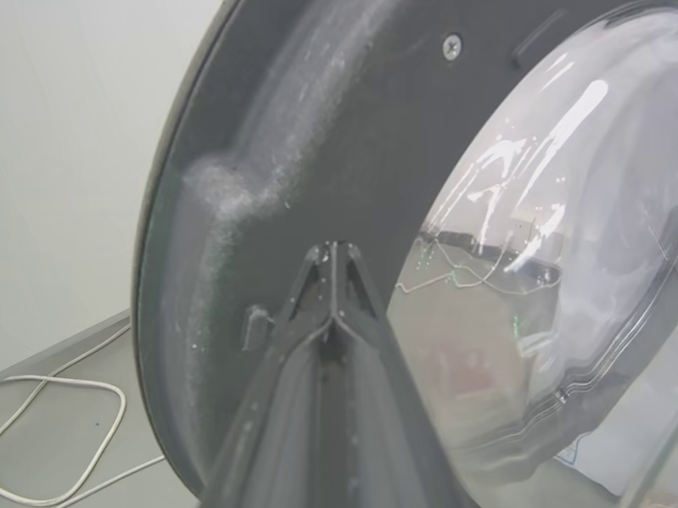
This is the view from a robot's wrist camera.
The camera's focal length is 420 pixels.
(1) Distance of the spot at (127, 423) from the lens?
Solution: 733 millimetres
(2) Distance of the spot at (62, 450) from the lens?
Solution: 687 millimetres
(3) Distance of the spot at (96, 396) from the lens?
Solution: 784 millimetres
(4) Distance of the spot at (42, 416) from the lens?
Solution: 743 millimetres
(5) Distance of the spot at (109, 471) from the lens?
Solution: 662 millimetres
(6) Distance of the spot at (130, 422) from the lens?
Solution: 736 millimetres
